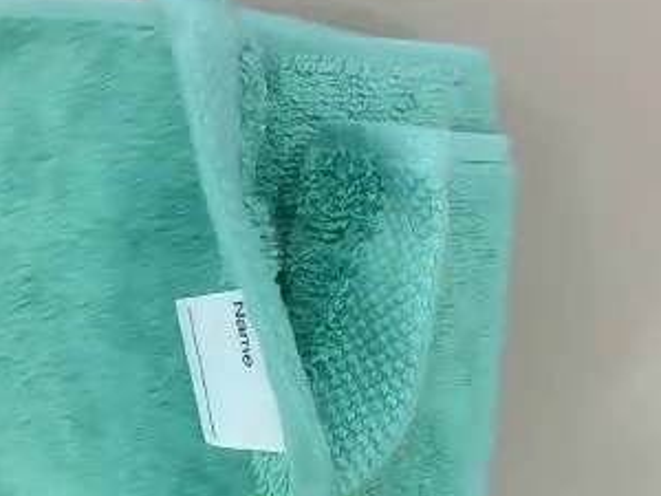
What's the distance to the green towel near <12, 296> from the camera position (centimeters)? Roughly 22.6 cm.
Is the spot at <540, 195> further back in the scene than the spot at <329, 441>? Yep.
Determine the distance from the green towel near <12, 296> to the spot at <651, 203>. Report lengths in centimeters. Roughly 20.5 cm.
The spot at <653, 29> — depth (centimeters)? Roughly 24.5 cm.
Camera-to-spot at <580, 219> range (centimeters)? Roughly 25.0 cm.
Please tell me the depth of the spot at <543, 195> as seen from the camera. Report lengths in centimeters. Roughly 24.7 cm.
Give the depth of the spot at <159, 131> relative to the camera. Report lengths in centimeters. Roughly 22.4 cm.
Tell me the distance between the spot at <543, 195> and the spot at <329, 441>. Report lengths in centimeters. Roughly 14.0 cm.
